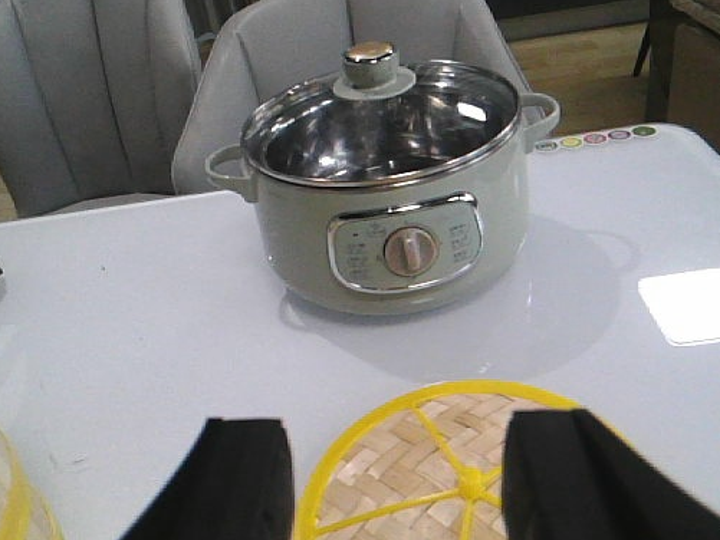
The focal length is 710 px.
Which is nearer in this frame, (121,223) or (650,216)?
(650,216)

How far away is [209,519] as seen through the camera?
0.086 m

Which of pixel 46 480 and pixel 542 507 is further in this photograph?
pixel 46 480

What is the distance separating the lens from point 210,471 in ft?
0.315

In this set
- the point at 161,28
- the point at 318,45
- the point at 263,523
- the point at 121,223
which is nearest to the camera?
the point at 263,523

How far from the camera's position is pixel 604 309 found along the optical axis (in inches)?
22.88

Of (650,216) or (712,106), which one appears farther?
(712,106)

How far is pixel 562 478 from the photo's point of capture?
0.093m

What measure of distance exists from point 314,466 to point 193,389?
13.6 centimetres

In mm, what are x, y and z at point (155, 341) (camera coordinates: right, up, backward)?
(-180, -63, -632)

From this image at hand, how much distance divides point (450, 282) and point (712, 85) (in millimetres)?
1173

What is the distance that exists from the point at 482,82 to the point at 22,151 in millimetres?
1148

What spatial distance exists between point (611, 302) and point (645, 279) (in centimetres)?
4.4

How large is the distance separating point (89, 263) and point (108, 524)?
1.134ft

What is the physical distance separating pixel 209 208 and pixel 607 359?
478mm

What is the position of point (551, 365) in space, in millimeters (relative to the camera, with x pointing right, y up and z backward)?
(146, -73, -538)

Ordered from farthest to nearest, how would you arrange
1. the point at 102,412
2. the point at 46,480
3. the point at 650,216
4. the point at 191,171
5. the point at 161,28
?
the point at 161,28, the point at 191,171, the point at 650,216, the point at 102,412, the point at 46,480

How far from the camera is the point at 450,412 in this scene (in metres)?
0.479

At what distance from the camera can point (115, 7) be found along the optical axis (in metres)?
1.367

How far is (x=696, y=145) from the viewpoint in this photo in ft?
2.531

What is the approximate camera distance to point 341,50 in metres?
0.962

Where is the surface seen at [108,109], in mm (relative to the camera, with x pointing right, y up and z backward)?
(-512, 326, -1469)

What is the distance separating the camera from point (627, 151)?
0.780 m
